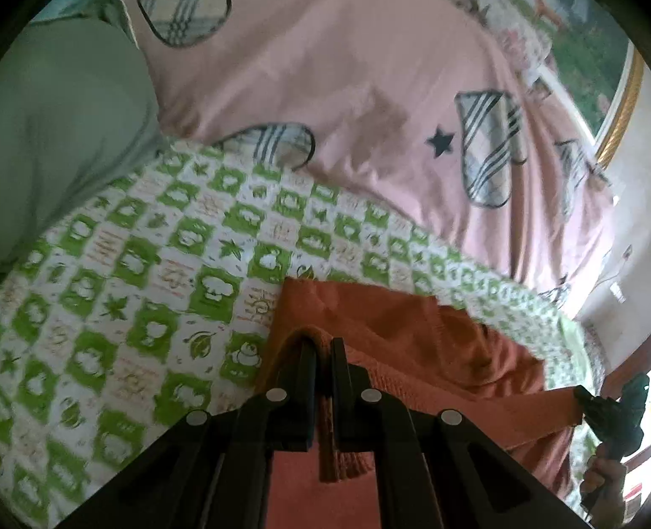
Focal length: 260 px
[request] Estimate the true distance between pixel [500, 172] and pixel [270, 342]. Round it.
[reply] Straight line: 43 cm.
[request] What's the depth of pixel [253, 379] in this frame? Round it.
[reply] About 18 cm.
[request] Give the pixel coordinates of a green-and-white checked blanket. Don't guess: give "none" if it isn't shown.
[reply] [160, 264]
[request] Out of the small rust-orange knit garment near [396, 331] and pixel [522, 382], which one is the farther away? Don't guess: give "none" if it isn't shown.
[reply] Pixel [522, 382], it's more distant.
